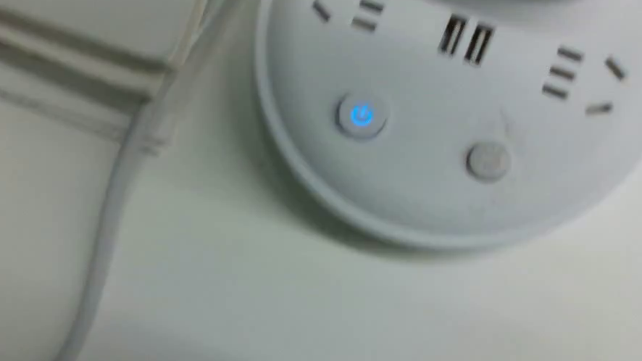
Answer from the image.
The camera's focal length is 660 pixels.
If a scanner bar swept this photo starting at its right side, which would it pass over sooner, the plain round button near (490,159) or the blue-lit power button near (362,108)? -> the plain round button
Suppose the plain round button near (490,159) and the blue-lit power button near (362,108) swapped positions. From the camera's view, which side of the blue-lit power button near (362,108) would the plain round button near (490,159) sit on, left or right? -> left
